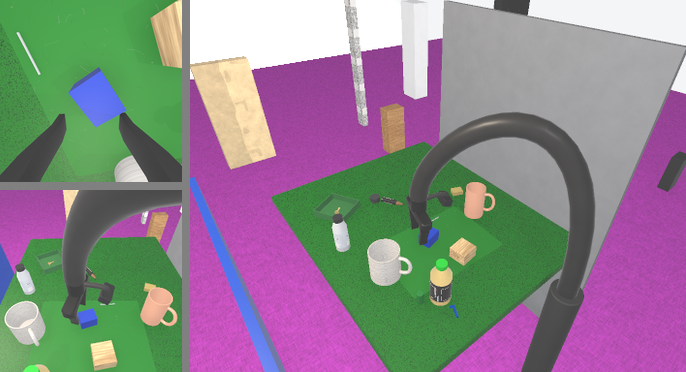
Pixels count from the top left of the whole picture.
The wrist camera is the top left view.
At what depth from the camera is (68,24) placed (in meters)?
0.122

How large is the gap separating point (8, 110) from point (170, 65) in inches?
9.15

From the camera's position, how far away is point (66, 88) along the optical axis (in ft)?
0.485

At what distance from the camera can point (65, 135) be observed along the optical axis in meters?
0.174

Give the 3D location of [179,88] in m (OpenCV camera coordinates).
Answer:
(0.124, -0.003, 0.145)

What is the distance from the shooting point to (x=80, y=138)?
176mm

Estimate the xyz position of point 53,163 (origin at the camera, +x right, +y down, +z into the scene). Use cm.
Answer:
(-7.1, 13.7, 19.7)

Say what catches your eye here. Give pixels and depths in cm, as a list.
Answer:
- block [97,98]: 11.2 cm

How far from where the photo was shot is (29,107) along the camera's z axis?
0.159 metres

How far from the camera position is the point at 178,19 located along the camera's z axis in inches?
3.38

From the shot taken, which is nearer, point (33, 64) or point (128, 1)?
point (128, 1)

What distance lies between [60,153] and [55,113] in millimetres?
83

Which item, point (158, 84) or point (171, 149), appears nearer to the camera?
point (158, 84)

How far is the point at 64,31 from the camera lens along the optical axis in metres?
0.124

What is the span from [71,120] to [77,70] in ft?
0.260

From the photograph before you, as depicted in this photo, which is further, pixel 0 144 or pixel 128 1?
pixel 0 144

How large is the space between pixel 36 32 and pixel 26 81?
6.5 cm

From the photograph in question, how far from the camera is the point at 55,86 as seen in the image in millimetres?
147
